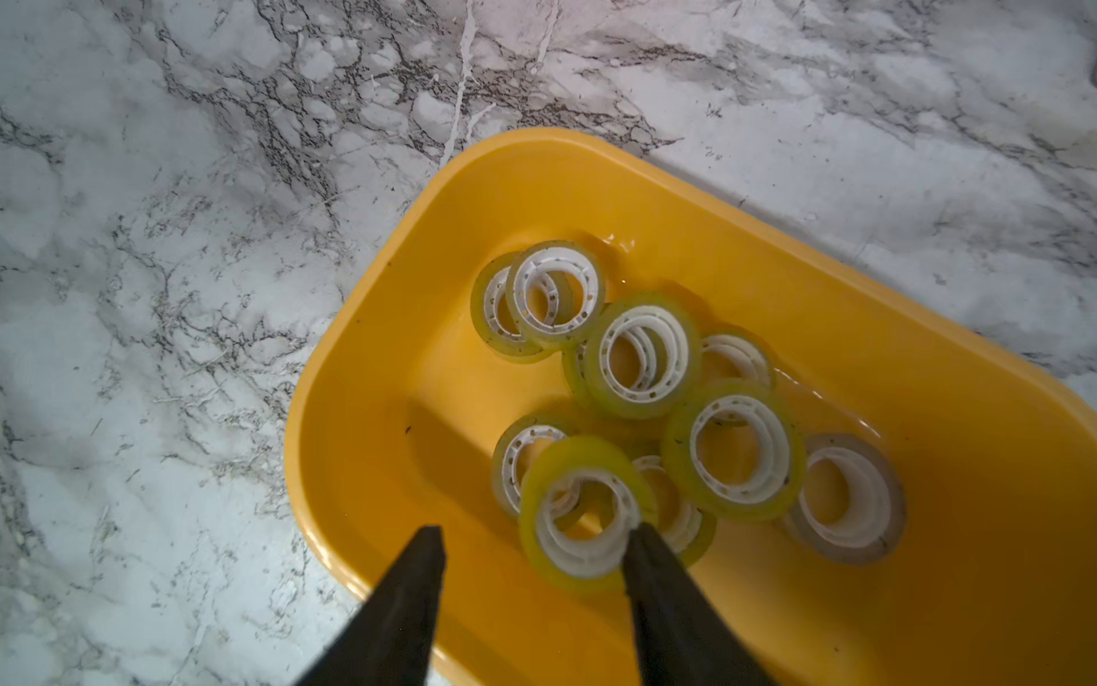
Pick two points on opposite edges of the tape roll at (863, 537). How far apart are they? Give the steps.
True span ≈ 4.6 cm
Edge pixels: (832, 560), (867, 443)
Apparent span = √((867 - 832)² + (560 - 443)²) = 122 px
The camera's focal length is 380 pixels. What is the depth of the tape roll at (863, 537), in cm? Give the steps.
Depth = focal length × true span / apparent span = 380 × 4.6 / 122 = 14.3 cm
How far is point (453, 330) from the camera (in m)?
0.194
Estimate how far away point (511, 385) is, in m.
0.189
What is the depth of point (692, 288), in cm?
16.9
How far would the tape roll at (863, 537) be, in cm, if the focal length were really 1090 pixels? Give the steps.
Depth = focal length × true span / apparent span = 1090 × 4.6 / 122 = 41.1 cm
